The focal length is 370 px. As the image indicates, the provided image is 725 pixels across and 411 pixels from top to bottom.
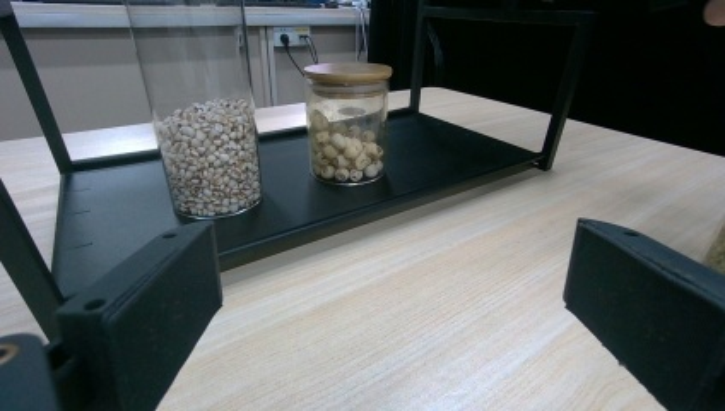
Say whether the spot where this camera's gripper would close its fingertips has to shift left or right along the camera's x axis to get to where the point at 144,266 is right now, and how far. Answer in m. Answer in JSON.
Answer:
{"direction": "left", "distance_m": 0.051}

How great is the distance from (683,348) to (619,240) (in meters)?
0.022

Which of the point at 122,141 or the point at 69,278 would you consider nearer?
the point at 69,278

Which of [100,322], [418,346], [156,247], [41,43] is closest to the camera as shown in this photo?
[100,322]

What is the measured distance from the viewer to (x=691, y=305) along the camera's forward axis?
6.0 cm

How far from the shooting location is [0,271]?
22.3 centimetres

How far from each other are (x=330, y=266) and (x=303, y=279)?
0.068 ft

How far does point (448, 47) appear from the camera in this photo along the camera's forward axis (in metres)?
1.401

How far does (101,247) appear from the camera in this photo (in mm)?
234

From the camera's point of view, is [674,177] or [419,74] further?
[419,74]

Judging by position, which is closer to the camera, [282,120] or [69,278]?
[69,278]

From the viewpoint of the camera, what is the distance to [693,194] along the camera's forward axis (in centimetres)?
34.7

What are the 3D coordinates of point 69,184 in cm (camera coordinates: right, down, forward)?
(-25.0, -1.9, 31.4)

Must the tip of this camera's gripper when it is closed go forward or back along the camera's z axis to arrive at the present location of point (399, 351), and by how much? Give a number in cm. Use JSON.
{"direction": "forward", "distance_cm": 6.5}

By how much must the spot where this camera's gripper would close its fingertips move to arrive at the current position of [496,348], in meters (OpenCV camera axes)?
(0.057, 0.063, 0.069)

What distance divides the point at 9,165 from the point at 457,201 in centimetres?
43.8

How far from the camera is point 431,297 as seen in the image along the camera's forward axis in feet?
0.706

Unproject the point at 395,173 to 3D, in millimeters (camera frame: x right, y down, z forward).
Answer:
(31, -30, 352)

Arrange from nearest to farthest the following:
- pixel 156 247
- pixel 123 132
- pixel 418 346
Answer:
pixel 156 247 < pixel 418 346 < pixel 123 132

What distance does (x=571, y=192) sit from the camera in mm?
348

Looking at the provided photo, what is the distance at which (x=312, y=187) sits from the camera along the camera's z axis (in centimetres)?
32.1

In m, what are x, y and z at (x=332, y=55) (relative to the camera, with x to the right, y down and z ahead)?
(-0.154, -0.769, 1.900)

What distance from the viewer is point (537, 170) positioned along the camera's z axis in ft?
1.299

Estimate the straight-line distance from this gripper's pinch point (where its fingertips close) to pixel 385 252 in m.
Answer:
0.143

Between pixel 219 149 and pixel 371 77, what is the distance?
5.02 inches

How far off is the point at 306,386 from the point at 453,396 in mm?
63

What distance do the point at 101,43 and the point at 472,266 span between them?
66.89 inches
